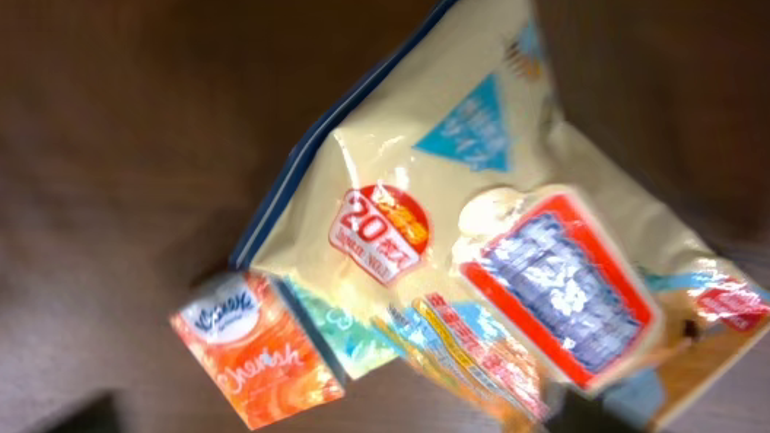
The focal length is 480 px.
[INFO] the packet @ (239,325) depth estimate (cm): 20.6
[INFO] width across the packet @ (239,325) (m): 0.075
